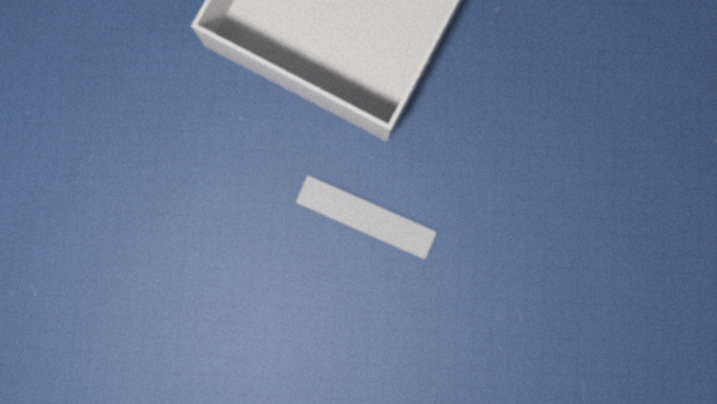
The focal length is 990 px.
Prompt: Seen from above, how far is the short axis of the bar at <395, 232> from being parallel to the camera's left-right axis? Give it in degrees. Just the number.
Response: 66

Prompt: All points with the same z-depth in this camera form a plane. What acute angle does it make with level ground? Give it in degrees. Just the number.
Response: 4

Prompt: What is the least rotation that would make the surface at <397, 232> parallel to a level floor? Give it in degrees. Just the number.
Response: 0

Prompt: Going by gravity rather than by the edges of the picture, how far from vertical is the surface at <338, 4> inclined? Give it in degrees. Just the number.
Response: 90

